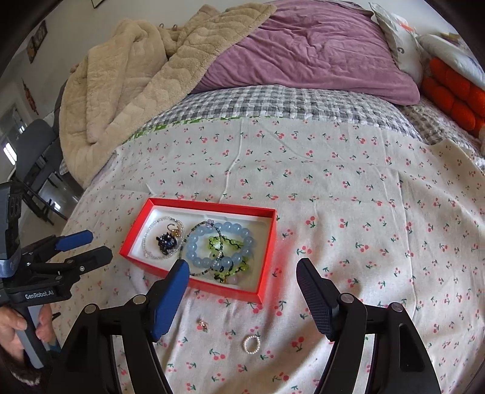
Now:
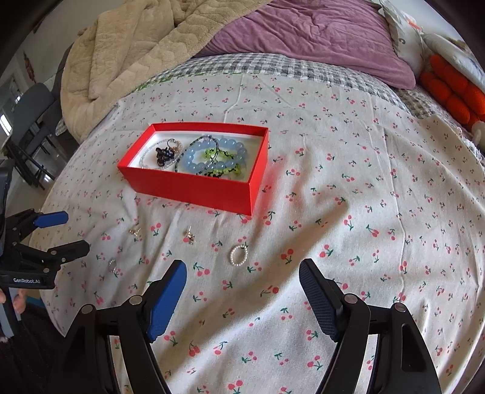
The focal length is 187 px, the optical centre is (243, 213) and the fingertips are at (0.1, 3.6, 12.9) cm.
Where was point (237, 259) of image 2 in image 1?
[250, 348]
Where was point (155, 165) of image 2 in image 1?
[158, 251]
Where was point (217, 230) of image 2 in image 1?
[229, 320]
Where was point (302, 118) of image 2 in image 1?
[311, 175]
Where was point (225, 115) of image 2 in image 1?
[227, 176]
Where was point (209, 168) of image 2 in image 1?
[215, 268]
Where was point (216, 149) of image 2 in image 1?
[220, 237]
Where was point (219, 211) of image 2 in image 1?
[230, 300]
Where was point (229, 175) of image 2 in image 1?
[236, 275]
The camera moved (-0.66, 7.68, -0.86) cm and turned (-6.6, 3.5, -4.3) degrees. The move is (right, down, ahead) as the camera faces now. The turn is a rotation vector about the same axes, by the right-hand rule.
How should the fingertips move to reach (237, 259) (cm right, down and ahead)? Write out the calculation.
Match in image 1: (250, 348)
Lens distortion: too large to triangulate
Estimated depth ≈ 18.5 cm
Right of the camera = (x - centre x) · depth / focal length = (237 - 243) · 18.5 / 187 = -0.6 cm
Down from the camera = (y - centre y) · depth / focal length = (259 - 213) · 18.5 / 187 = 4.6 cm
From the fingertips = (right, down, depth) - fingertips = (-0.6, 4.6, 18.5) - (0.1, 3.6, 12.9) = (-0.7, 1.0, 5.6) cm
Between the fingers? no
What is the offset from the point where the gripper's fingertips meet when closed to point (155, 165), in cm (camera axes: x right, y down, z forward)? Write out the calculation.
Match in image 1: (158, 251)
Lens distortion: too large to triangulate
Estimated depth ≈ 21.7 cm
Right of the camera ≈ -11.4 cm
Down from the camera ≈ -6.2 cm
From the fingertips = (right, down, depth) - fingertips = (-11.4, -6.2, 21.7) - (0.1, 3.6, 12.9) = (-11.5, -9.8, 8.8) cm
Between the fingers? no
